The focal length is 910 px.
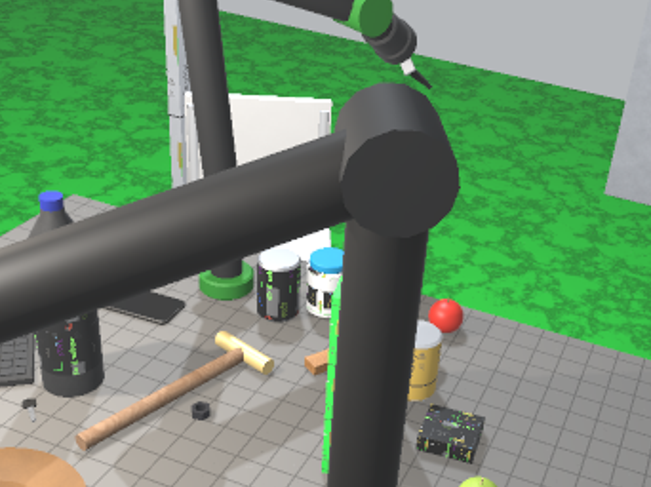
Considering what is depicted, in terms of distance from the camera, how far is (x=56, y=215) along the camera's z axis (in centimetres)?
127.7

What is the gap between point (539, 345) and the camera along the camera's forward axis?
1557 mm

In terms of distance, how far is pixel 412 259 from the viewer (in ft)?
2.479

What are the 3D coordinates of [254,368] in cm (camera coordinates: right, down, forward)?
(-11.2, 19.9, 146.7)

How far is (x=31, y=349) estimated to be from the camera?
1.470 metres

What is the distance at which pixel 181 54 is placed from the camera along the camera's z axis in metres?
2.748

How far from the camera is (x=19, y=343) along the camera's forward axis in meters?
1.477

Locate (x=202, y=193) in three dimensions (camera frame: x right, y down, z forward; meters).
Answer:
(-0.093, -0.038, 0.717)

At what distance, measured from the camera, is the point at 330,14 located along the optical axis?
1477 mm

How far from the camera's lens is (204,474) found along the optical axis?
4.134ft

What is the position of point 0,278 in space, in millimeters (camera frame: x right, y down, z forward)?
(-241, 27, 714)

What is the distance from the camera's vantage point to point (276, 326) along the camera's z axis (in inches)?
62.02
